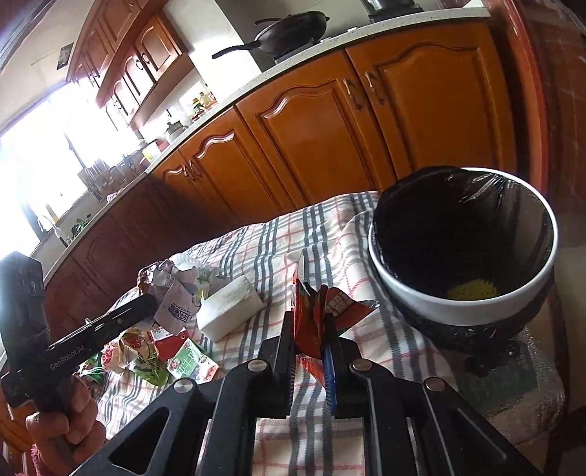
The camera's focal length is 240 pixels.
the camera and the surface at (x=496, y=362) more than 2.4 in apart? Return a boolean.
true
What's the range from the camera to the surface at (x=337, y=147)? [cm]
75.0 cm
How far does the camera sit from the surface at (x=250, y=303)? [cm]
25.2 cm
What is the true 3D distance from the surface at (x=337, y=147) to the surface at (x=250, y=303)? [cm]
65.1 cm
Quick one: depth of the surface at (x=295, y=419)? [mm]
131 mm
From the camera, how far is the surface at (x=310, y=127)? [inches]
29.0 in
